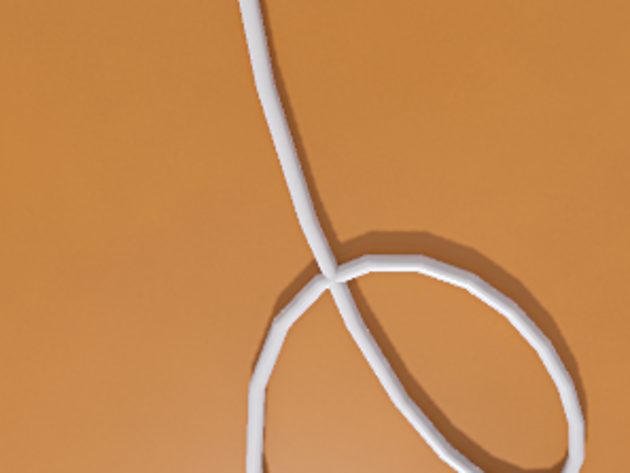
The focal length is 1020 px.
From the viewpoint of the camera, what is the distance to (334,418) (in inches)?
9.10

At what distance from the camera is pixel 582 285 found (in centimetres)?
21.3

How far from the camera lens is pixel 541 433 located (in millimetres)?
228

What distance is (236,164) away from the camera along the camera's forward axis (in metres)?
0.21

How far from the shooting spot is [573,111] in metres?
0.20

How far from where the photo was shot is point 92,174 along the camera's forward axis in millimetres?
213

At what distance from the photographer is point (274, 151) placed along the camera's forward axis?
8.16 inches
